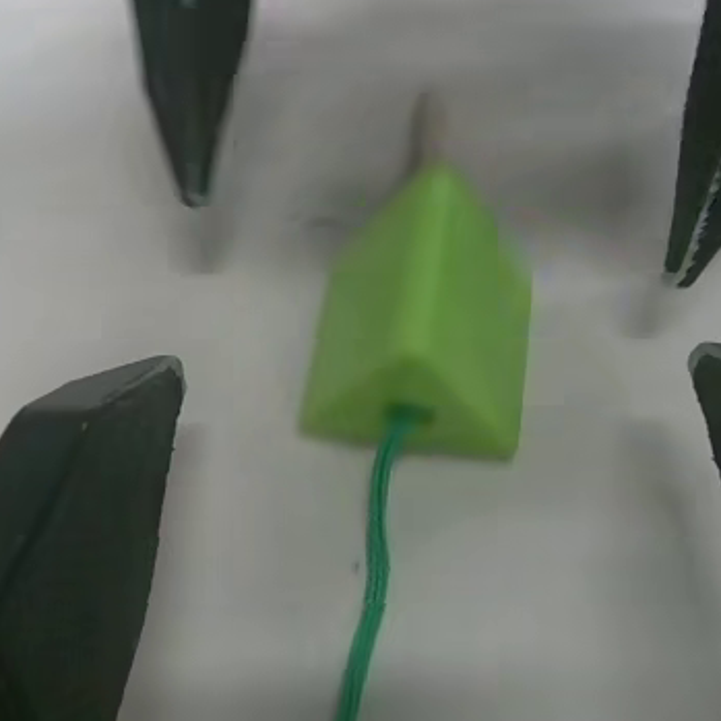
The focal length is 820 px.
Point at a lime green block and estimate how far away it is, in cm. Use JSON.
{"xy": [428, 300], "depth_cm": 10.3}
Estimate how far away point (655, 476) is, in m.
0.117
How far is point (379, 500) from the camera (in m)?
0.113
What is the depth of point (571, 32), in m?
0.171
